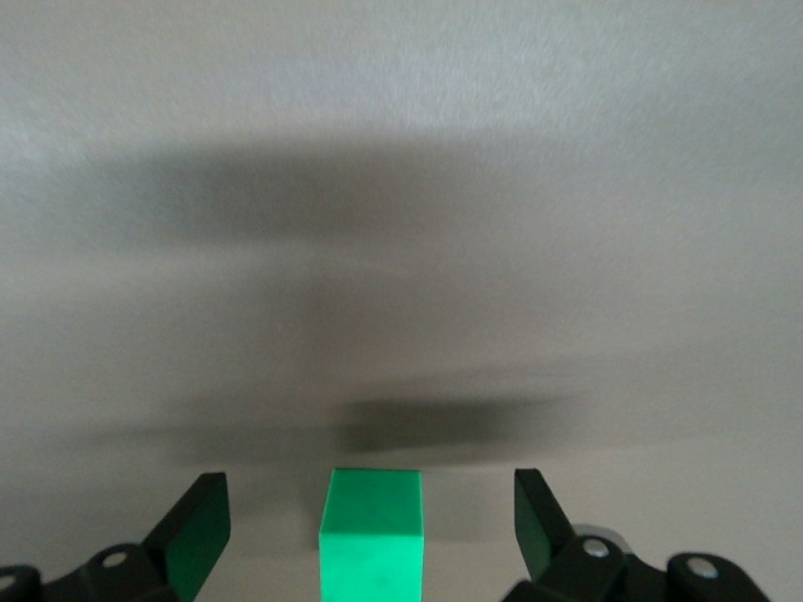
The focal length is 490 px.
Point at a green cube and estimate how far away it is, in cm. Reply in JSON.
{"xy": [372, 527], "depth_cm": 16.0}
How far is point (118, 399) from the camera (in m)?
0.178
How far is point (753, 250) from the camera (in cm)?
16.0
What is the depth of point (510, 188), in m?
0.154
